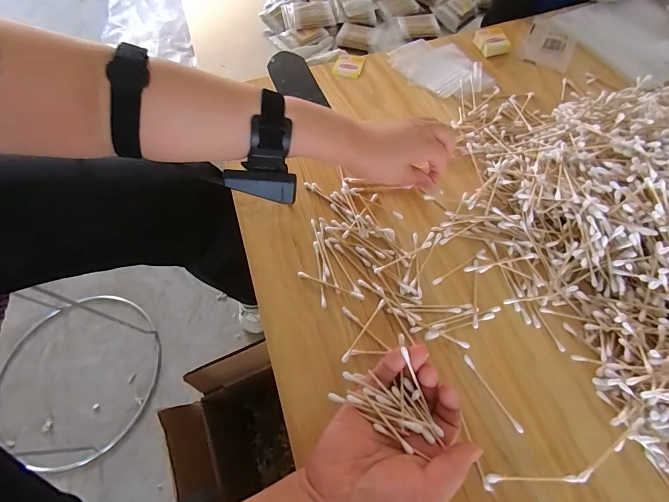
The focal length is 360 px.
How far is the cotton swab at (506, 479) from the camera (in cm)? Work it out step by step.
Edge pixels: (485, 478), (580, 478)
Real size ≈ 7.5 cm
Apparent size = 580 - 485 = 95 px
Depth = focal length · real size / apparent size = 360 · 7.5 / 95 = 28.4 cm
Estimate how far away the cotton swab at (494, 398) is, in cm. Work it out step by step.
Edge pixels: (463, 355), (523, 433)
Real size ≈ 8.7 cm
Apparent size = √((523 - 463)² + (433 - 355)²) = 98 px
Depth = focal length · real size / apparent size = 360 · 8.7 / 98 = 32.0 cm
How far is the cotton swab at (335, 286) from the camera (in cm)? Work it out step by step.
Edge pixels: (297, 274), (364, 296)
Real size ≈ 7.1 cm
Apparent size = √((364 - 297)² + (296 - 274)²) = 71 px
Depth = focal length · real size / apparent size = 360 · 7.1 / 71 = 36.0 cm
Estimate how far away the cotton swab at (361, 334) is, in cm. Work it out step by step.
Edge pixels: (383, 299), (342, 363)
Real size ≈ 7.2 cm
Apparent size = √((383 - 342)² + (363 - 299)²) = 76 px
Depth = focal length · real size / apparent size = 360 · 7.2 / 76 = 34.1 cm
